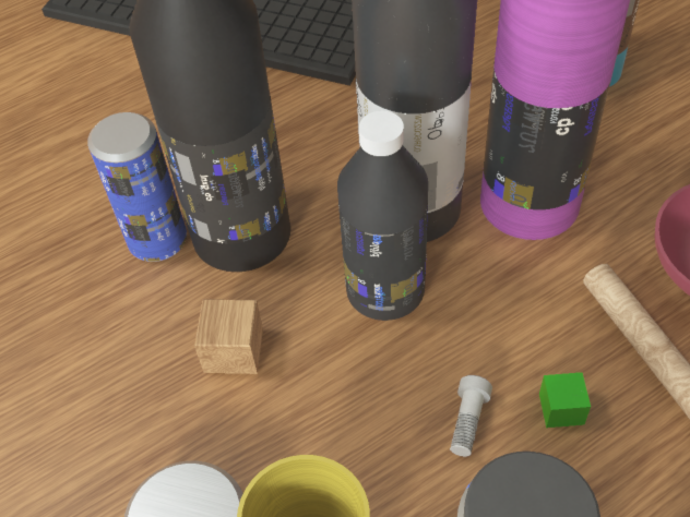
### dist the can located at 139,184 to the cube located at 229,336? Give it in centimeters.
13.9 cm

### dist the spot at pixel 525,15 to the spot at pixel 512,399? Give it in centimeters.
28.4 cm

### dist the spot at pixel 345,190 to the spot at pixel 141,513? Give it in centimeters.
26.5 cm

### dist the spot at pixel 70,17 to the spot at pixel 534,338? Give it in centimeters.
61.2 cm

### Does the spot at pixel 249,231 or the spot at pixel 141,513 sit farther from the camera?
The spot at pixel 249,231

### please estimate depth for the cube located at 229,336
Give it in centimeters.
70.2 cm

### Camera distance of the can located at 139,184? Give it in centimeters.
72.2 cm

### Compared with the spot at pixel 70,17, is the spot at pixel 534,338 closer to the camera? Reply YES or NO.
YES

